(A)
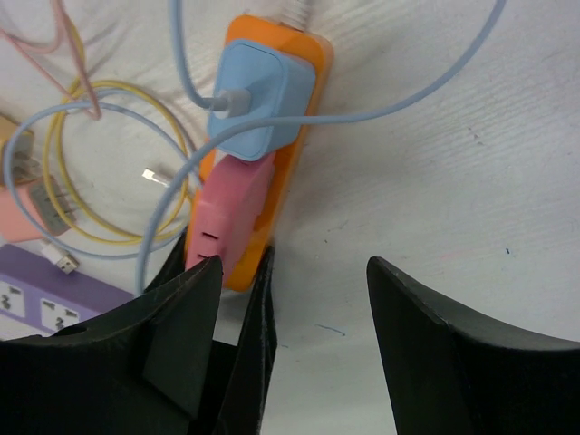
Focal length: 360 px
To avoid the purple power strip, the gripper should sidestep right.
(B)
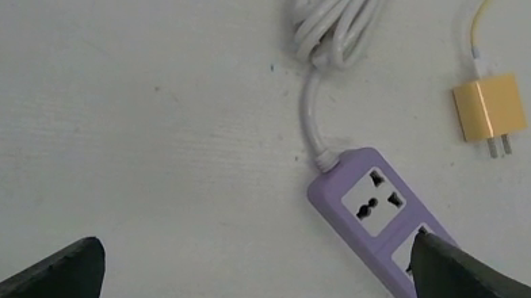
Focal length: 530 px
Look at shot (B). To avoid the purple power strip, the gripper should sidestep left.
